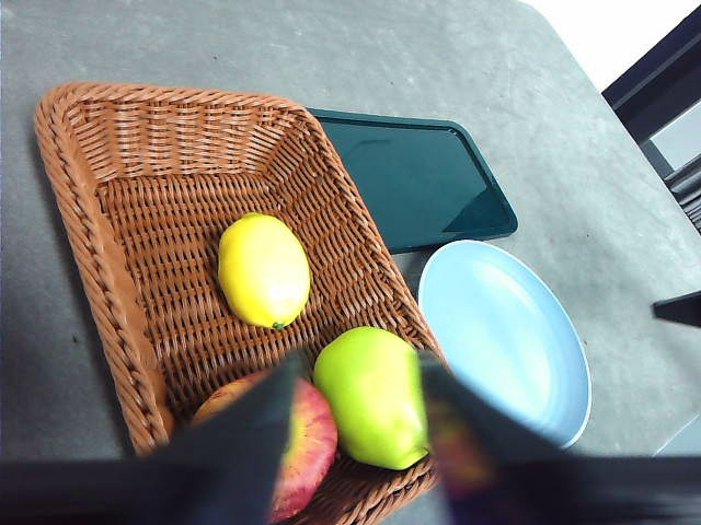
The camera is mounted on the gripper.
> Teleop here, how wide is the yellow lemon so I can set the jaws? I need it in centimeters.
5.7 centimetres
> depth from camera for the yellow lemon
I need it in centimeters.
29.9 centimetres
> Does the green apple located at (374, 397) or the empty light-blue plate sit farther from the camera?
the empty light-blue plate
